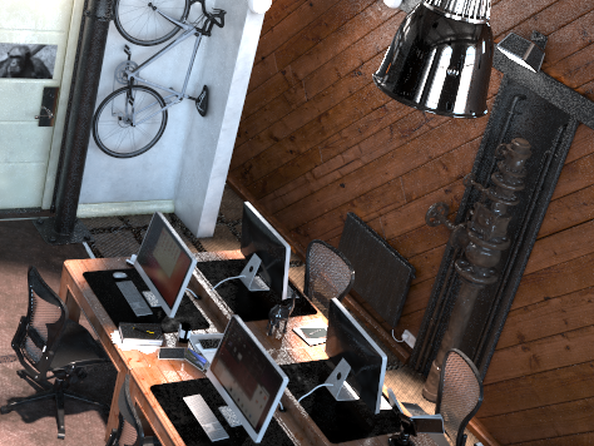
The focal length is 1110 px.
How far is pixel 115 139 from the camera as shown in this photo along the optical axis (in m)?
10.4

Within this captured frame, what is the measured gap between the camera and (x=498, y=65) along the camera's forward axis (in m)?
8.46

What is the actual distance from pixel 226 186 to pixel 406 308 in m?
3.08

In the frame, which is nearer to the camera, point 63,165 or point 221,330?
point 221,330

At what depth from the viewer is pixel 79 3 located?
9.63 meters

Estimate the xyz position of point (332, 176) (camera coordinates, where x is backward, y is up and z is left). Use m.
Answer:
(-10.45, 0.44, -0.34)

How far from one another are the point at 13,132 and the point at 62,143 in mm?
449

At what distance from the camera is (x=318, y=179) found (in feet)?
34.9

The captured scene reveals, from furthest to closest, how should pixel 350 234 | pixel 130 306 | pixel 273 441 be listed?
pixel 350 234, pixel 130 306, pixel 273 441

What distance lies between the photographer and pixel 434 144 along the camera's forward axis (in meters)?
9.21

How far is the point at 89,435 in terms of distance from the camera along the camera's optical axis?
309 inches

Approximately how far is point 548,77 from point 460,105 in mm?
4290

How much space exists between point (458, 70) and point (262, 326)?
4.56 meters

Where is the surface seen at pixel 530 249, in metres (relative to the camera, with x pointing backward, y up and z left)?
(-8.35, -0.20, -1.77)

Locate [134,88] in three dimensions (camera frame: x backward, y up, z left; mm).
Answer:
(-9971, 1207, 1452)

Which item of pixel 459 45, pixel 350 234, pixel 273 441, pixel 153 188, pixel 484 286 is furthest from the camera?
pixel 153 188

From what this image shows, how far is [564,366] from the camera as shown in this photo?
8.16 m

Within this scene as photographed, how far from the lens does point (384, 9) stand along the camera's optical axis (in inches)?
380

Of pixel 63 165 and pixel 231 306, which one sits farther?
pixel 63 165

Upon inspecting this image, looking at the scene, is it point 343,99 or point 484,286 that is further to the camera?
point 343,99

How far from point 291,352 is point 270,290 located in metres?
0.82

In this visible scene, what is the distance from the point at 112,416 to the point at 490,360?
3023 mm

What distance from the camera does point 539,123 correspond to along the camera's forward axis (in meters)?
8.49
